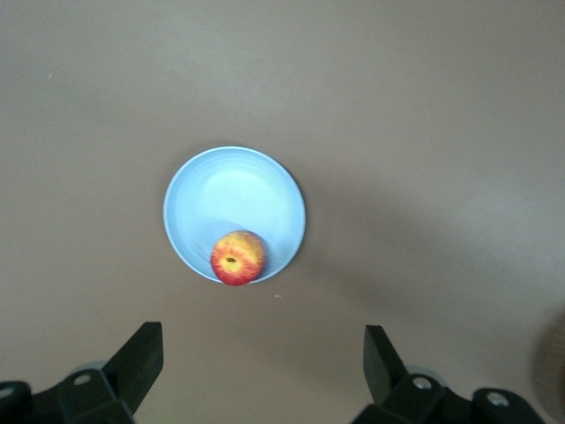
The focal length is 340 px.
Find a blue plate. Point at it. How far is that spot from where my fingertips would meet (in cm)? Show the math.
Where the fingertips would meet: at (263, 345), depth ≈ 16.4 cm
Blue plate: at (230, 189), depth ≈ 49.2 cm
Forward = object depth − fingertip depth = 49.2 − 16.4 = 32.8 cm
Right of the fingertips ≈ -6.8 cm
Down from the fingertips ≈ -10.0 cm
Total distance = √(forward² + right² + down²) = √(32.8² + (-6.8)² + (-10.0)²) = 35.0 cm
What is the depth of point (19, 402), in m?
0.10
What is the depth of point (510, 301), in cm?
51.1
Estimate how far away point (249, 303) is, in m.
0.54
